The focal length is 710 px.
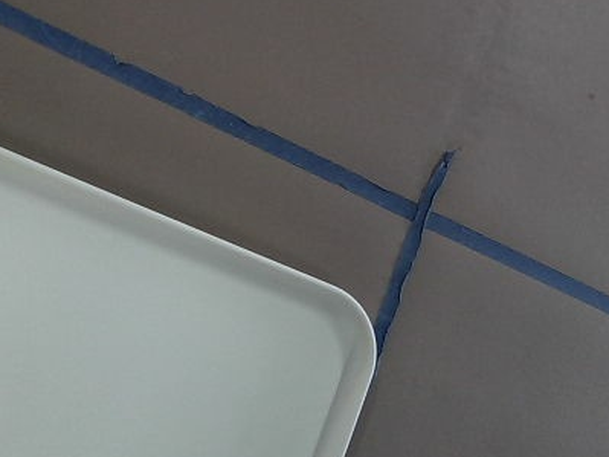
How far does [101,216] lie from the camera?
12.47 inches

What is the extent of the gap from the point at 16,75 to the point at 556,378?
0.316 m

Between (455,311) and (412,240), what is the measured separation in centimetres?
4.5

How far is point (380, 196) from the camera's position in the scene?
36.4 centimetres

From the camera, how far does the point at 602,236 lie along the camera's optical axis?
410mm

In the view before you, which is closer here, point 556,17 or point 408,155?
point 408,155

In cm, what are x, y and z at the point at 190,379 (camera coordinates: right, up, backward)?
(-5.2, -6.9, -32.7)

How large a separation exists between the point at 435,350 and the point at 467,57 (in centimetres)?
16.0

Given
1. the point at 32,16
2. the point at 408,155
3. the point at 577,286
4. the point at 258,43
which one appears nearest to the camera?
the point at 32,16

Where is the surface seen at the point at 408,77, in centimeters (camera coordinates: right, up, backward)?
(5.5, 8.0, -37.2)

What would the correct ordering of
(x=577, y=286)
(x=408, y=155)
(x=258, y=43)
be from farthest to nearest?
(x=577, y=286) > (x=408, y=155) > (x=258, y=43)

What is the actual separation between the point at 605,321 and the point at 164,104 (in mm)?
277

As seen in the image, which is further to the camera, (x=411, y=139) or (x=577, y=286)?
(x=577, y=286)

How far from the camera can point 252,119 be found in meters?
0.344

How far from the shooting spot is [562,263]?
400mm

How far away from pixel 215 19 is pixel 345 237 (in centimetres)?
12.2

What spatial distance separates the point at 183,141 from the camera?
0.333 metres

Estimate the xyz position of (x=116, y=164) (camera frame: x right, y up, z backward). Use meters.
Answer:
(-0.083, 0.029, -0.323)

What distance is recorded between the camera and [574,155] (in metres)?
0.405

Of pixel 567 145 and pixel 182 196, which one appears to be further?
pixel 567 145

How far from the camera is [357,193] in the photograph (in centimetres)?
36.0

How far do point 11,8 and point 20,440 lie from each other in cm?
18.2

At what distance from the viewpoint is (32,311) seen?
30.7 centimetres
